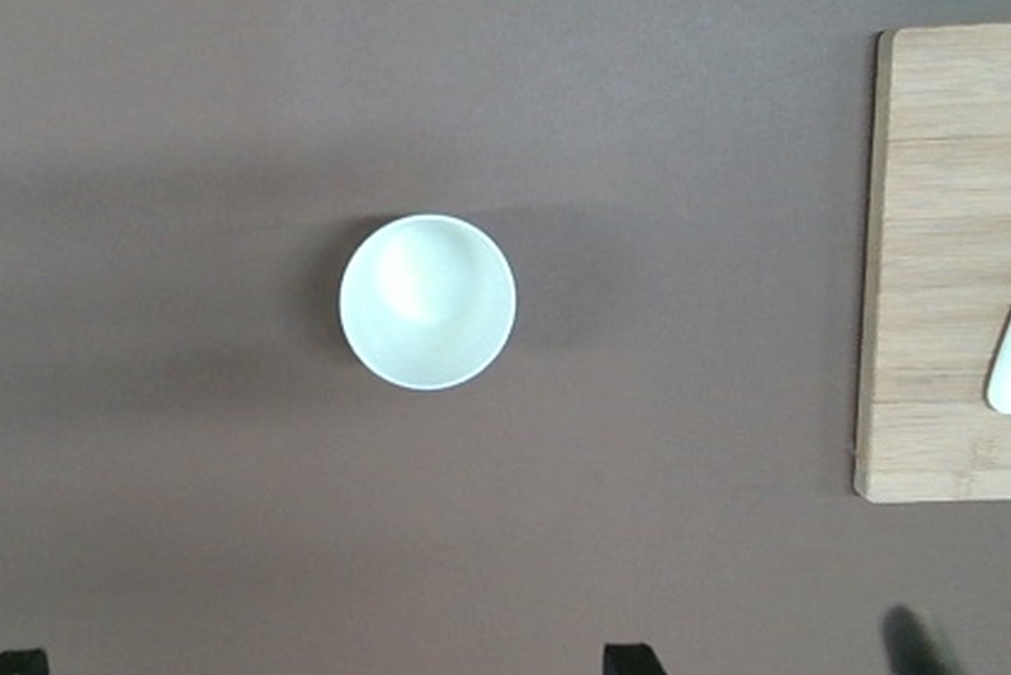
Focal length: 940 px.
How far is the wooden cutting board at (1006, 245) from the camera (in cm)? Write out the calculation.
True span ~ 23.6 cm
Edge pixels: (1006, 25), (1006, 497)
Span in the image = 497 - 25 = 472 px
Distance from the camera = focal length * true span / span in the image = 940 * 23.6 / 472 = 47.0 cm
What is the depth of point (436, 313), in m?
0.48
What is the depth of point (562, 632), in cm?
51.8
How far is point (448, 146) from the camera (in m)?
0.47
